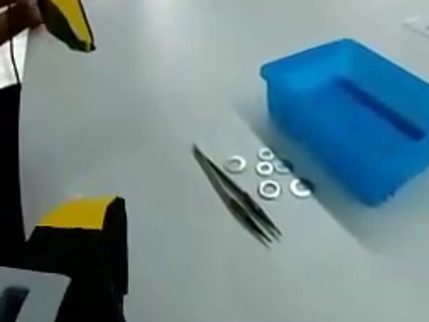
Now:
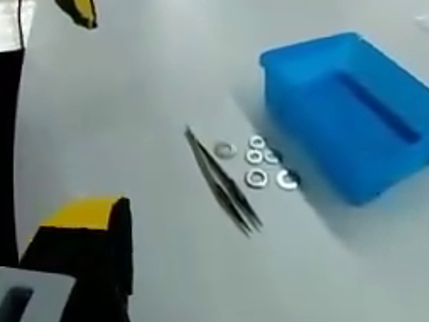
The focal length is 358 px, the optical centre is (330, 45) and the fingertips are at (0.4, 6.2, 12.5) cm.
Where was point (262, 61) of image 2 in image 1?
[263, 73]
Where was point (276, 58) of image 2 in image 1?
[276, 69]
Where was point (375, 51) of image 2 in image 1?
[374, 55]
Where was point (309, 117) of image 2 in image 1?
[316, 124]
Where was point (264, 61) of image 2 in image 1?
[265, 73]
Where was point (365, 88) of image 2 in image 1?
[367, 92]
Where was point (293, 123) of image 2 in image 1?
[299, 132]
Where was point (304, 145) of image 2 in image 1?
[313, 152]
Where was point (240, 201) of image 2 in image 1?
[257, 213]
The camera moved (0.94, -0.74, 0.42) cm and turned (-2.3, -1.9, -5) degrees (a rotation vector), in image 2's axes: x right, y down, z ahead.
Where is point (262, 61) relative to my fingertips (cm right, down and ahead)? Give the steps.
In image 1: (263, 73)
Lens distortion: too large to triangulate
Depth ≈ 33.0 cm
Right of the camera = (x - centre x) × depth / focal length = (262 - 330) × 33.0 / 358 = -6.3 cm
Down from the camera = (y - centre y) × depth / focal length = (61 - 45) × 33.0 / 358 = 1.5 cm
From the fingertips = (right, down, depth) - fingertips = (-6.3, 1.5, 33.0) - (0.4, 6.2, 12.5) = (-6.7, -4.7, 20.5) cm
Would closing now pinch that exact spot? no
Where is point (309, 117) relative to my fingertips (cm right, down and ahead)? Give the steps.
In image 1: (316, 124)
Lens distortion: too large to triangulate
Depth ≈ 28.6 cm
Right of the camera = (x - centre x) × depth / focal length = (309 - 330) × 28.6 / 358 = -1.7 cm
Down from the camera = (y - centre y) × depth / focal length = (117 - 45) × 28.6 / 358 = 5.8 cm
From the fingertips = (right, down, depth) - fingertips = (-1.7, 5.8, 28.6) - (0.4, 6.2, 12.5) = (-2.1, -0.4, 16.1) cm
Would closing now pinch that exact spot? no
